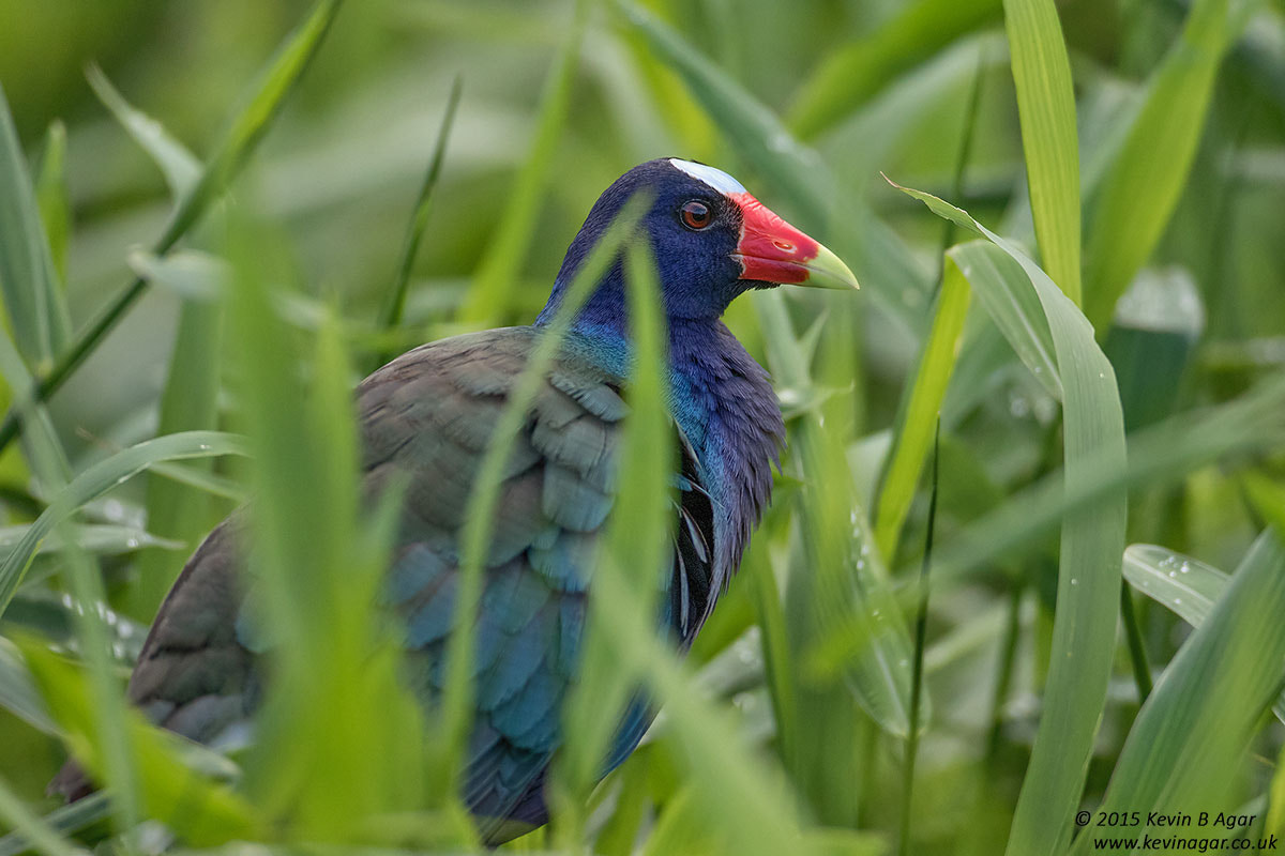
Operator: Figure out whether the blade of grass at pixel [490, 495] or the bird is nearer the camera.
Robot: blade of grass
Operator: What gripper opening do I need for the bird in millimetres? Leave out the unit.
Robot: 107
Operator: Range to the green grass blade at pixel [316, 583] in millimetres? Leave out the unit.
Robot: 389
